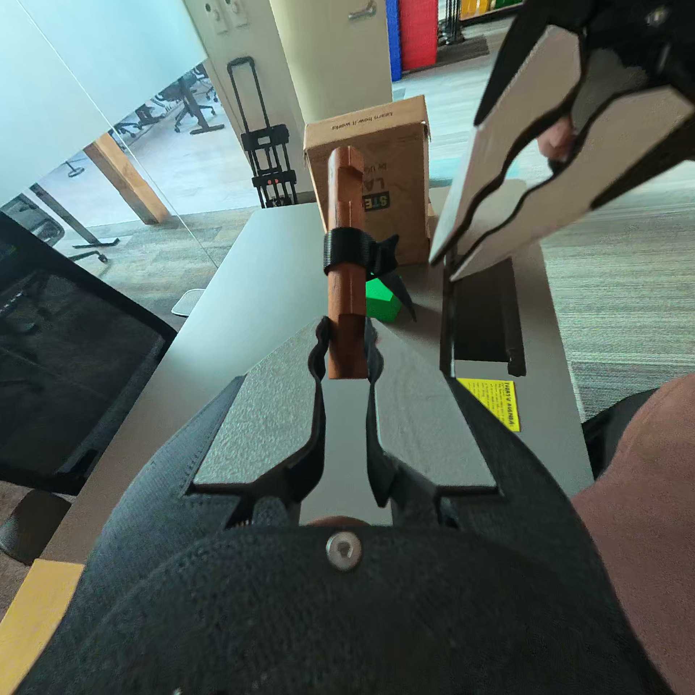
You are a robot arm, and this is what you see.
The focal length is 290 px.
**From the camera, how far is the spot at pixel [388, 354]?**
I'd say 4.1 inches.

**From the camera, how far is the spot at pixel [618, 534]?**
I'd say 11.0 inches.

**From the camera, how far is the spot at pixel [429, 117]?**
I'd say 109.6 inches.

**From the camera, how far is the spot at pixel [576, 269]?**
I'd say 55.4 inches.

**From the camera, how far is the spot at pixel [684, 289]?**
I'd say 48.2 inches.

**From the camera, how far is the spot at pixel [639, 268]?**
I'd say 52.3 inches.

